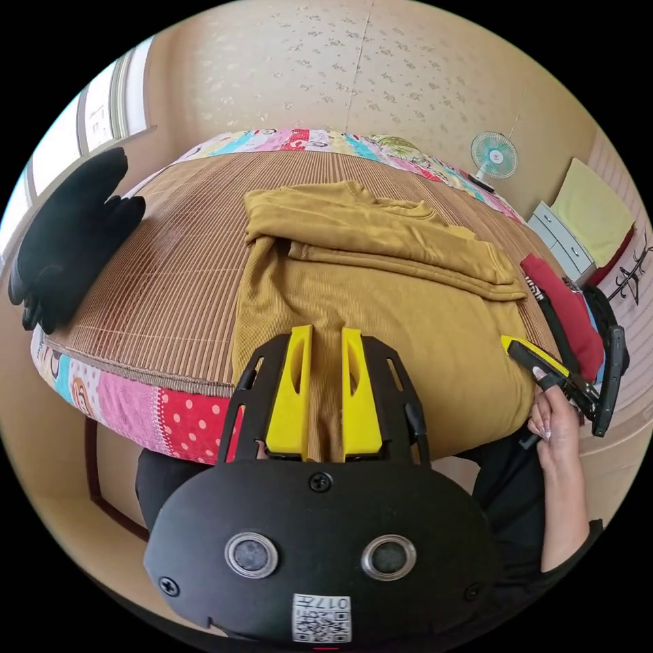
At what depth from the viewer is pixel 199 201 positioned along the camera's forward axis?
0.983 feet

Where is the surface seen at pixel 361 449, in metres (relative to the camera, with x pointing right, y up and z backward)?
(0.011, -0.042, -0.061)

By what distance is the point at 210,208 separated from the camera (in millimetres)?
286

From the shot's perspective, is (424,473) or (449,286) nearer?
(424,473)

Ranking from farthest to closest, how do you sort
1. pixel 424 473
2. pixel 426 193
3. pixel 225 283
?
pixel 426 193 → pixel 225 283 → pixel 424 473

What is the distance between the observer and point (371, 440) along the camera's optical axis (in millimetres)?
64

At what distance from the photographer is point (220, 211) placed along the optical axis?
0.28 m

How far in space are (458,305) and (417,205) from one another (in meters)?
0.29

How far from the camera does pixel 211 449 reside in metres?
0.14

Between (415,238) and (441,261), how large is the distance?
0.165ft

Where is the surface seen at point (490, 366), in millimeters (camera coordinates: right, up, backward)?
(203, -42, -190)

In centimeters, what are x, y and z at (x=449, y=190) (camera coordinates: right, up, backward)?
(50.4, 60.0, -57.7)

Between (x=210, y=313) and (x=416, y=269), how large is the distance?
0.855ft

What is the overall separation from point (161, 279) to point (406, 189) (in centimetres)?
64.7

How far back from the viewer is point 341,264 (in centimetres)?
23.1

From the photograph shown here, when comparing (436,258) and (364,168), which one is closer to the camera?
(436,258)

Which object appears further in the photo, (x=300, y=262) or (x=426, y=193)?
(x=426, y=193)

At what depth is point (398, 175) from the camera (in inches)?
20.73

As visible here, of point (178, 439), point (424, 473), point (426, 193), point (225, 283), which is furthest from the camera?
point (426, 193)

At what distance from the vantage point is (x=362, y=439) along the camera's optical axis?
0.212ft

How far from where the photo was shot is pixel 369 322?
7.85 inches

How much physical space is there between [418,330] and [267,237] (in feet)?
0.68

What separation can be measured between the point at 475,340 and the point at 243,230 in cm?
36.9
